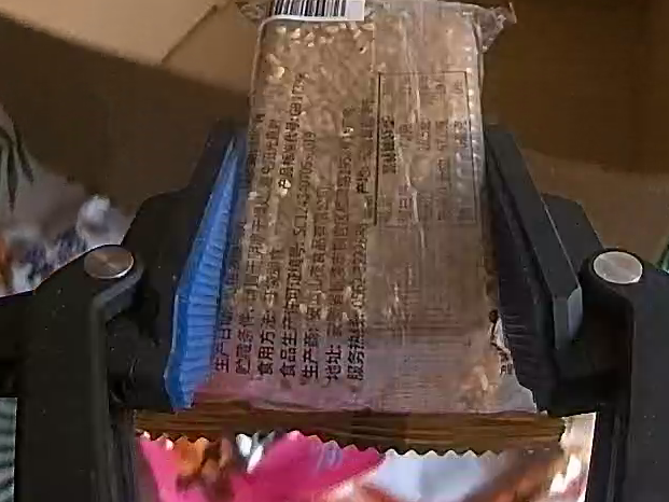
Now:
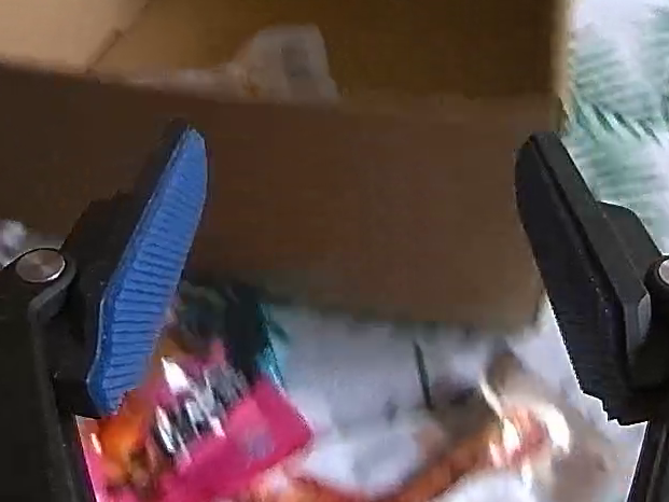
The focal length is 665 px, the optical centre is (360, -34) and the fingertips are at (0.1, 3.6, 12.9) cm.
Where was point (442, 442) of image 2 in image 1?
[508, 468]
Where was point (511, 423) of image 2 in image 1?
[574, 456]
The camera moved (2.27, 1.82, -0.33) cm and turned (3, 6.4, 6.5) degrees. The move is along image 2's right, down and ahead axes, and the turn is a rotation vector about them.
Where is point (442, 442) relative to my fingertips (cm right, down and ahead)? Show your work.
In image 1: (508, 468)
Lens distortion: too large to triangulate
Estimated depth ≈ 17.0 cm
Right of the camera ≈ 2.6 cm
Down from the camera ≈ 15.1 cm
From the fingertips = (right, down, depth) - fingertips = (2.6, 15.1, 17.0) - (0.1, 3.6, 12.9) = (2.5, 11.5, 4.1) cm
Is that point where the fingertips would close? no
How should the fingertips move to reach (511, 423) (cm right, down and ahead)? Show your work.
In image 1: (574, 456)
Lens distortion: too large to triangulate
Estimated depth ≈ 16.8 cm
Right of the camera ≈ 4.7 cm
Down from the camera ≈ 14.3 cm
From the fingertips = (right, down, depth) - fingertips = (4.7, 14.3, 16.8) - (0.1, 3.6, 12.9) = (4.6, 10.7, 3.9) cm
Is that point where the fingertips would close? no
